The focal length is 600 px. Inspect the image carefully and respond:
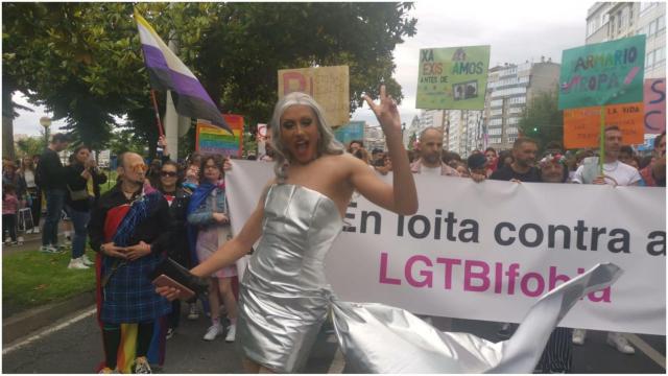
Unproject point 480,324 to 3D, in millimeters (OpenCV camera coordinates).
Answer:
(1367, 1269, 5574)

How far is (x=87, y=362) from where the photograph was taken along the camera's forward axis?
4637 mm

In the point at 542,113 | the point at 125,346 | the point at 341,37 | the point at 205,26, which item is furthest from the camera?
the point at 542,113

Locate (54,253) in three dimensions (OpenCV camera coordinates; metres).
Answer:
(-4.22, 0.98, 9.03)

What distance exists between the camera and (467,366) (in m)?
2.23

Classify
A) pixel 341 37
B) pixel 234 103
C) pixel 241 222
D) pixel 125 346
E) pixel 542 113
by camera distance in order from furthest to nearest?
1. pixel 542 113
2. pixel 234 103
3. pixel 341 37
4. pixel 241 222
5. pixel 125 346

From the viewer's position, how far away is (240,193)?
196 inches

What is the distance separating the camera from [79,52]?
5047mm

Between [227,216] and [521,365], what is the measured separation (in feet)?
11.0

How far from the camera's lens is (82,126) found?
80.5 ft

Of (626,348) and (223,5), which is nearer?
(626,348)

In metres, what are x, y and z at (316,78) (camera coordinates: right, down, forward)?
(-0.17, -1.07, 5.88)

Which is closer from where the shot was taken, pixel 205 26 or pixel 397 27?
pixel 205 26

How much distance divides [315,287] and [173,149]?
9167 mm

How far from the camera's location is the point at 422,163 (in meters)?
5.16

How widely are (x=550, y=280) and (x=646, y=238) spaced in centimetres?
74

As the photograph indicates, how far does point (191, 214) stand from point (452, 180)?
7.52ft

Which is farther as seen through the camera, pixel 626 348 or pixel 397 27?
pixel 397 27

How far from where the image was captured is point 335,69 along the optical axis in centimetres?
580

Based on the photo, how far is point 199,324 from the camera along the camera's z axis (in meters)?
5.86

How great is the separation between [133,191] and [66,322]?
258cm

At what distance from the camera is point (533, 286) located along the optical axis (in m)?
4.39

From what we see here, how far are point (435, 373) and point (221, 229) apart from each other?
3.38m
